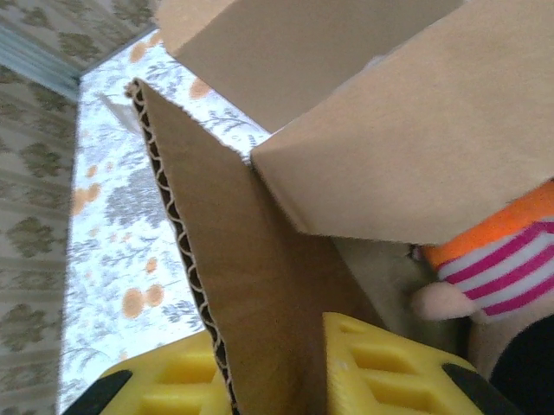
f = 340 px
Prompt: What depth would a depth sensor at the camera report for point column 529, row 304?
a. 0.173 m
b. 0.696 m
c. 0.347 m
Response: a. 0.173 m

Prompt: Checking: how far is point column 535, row 291 from my camera right now?
a. 0.171 m
b. 0.349 m
Response: a. 0.171 m

Prompt: Point column 450, row 361 and point column 425, row 40: which is further from the camera?
a. point column 425, row 40
b. point column 450, row 361
Response: a. point column 425, row 40

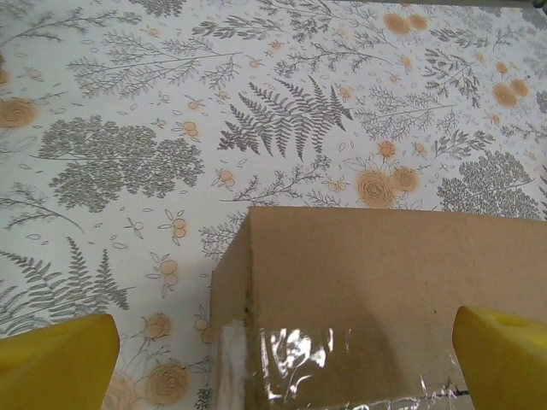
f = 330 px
Prompt: What depth would a depth sensor at the camera report for point column 108, row 242?
a. 0.404 m
b. 0.259 m
Response: b. 0.259 m

Prompt: Checking: how far is point column 423, row 155 from my camera right now?
a. 0.219 m
b. 0.381 m
c. 0.664 m
Response: b. 0.381 m

Prompt: Point column 43, row 156 and point column 457, row 49: which is further from the camera?
a. point column 43, row 156
b. point column 457, row 49
Response: b. point column 457, row 49

